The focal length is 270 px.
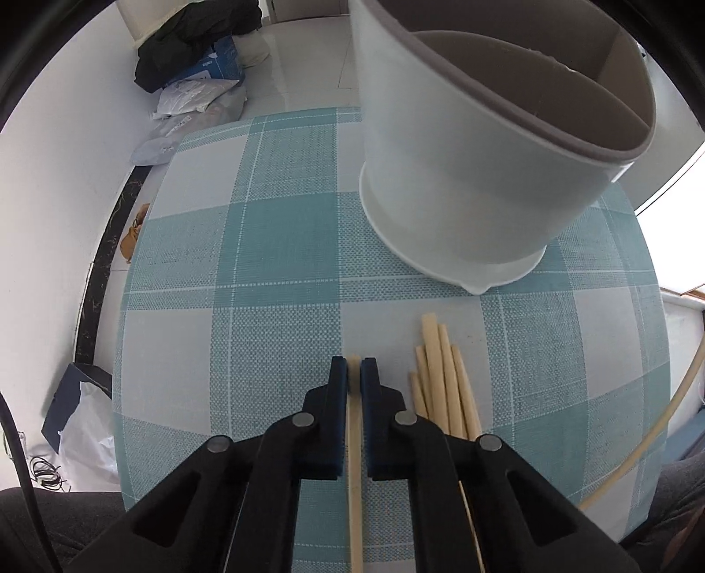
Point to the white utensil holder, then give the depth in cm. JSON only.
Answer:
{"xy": [463, 176], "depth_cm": 6.6}

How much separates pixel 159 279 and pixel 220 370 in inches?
3.04

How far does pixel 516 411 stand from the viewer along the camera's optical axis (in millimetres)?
115

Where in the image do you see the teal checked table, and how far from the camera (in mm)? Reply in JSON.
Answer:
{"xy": [247, 273], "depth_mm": 143}

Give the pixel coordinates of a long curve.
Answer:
(647, 438)

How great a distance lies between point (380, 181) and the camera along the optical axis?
0.345 ft

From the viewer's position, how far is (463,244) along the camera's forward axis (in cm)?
10.0

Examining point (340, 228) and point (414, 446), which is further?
point (340, 228)

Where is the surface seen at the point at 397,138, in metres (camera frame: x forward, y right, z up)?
(0.071, 0.014, 0.049)

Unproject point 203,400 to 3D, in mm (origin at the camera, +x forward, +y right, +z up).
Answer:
(123, -80, -54)

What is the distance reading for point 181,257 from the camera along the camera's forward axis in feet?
0.49

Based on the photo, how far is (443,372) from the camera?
0.12 meters

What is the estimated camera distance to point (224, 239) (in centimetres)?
15.1

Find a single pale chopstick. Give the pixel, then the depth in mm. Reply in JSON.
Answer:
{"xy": [355, 485], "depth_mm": 109}

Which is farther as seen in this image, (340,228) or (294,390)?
(340,228)

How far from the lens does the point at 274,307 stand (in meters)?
0.14

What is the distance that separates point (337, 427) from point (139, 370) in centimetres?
13.8

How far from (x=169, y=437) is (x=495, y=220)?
0.19 m

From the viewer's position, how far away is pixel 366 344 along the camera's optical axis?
13.1 centimetres

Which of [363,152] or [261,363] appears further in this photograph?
[363,152]

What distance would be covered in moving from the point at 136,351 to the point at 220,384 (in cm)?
6.9
